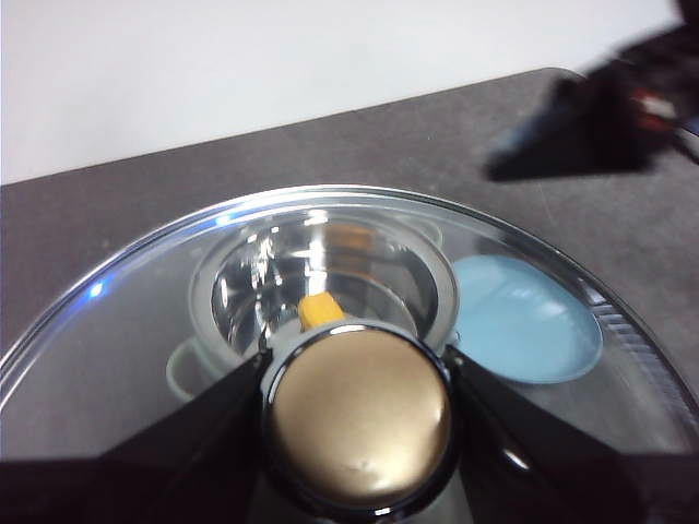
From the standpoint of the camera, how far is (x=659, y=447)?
0.566 ft

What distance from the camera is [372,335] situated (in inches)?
4.19

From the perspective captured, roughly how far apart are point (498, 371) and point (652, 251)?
328mm

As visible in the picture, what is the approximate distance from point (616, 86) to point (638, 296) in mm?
454

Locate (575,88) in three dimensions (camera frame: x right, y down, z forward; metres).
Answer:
(0.119, -0.095, 0.272)

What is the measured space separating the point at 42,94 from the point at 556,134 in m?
0.690

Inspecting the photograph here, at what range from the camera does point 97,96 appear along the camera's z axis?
712 mm

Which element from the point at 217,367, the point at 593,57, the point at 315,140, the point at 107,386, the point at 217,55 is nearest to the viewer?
the point at 217,367

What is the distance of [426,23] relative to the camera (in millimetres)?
909

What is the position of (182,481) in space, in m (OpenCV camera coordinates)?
(-0.027, 0.034, 0.077)

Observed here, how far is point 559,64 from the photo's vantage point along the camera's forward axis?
1.144 meters

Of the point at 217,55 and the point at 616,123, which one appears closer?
the point at 616,123

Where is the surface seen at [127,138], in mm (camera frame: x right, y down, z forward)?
(-359, -195, 777)

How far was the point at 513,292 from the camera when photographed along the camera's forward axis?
0.611 m

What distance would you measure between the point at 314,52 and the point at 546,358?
2.014 feet

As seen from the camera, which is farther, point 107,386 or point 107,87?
point 107,87

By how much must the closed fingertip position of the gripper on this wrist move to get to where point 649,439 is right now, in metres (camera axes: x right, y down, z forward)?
(0.102, 0.035, 0.042)

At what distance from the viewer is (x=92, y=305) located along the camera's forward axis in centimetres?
20.0

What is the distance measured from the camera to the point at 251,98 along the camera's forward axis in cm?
83.9

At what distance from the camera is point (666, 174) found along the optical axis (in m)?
0.828

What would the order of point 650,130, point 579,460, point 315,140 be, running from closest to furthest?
point 579,460 < point 650,130 < point 315,140

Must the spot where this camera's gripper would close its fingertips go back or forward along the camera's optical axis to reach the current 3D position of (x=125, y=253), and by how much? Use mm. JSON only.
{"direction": "forward", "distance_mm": 87}

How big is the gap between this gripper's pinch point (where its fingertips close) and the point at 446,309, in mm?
307

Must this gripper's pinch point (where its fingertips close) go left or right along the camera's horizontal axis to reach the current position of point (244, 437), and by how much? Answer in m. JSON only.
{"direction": "left", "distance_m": 0.023}

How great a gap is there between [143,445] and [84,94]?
0.759 m

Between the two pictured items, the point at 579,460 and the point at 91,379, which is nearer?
the point at 579,460

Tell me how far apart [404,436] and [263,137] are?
831 mm
